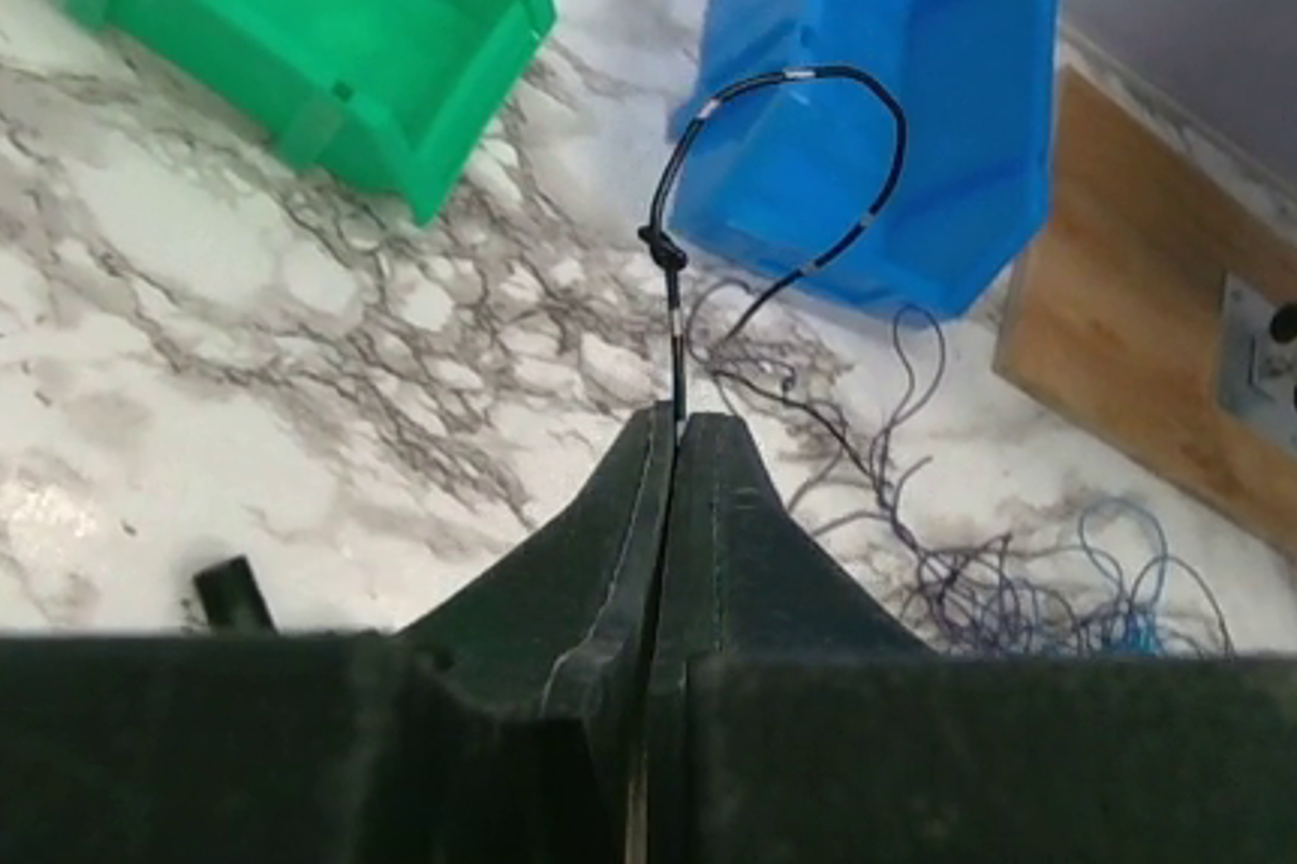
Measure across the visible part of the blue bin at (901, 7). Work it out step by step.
Physical span ≈ 17.7 cm
Opposite edges: (708, 4), (1056, 77)
Span in pixels = √((1056 − 708)² + (77 − 4)²) = 356 px
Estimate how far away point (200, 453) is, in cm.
43.2
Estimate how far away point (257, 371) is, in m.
0.450
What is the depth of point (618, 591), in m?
0.086
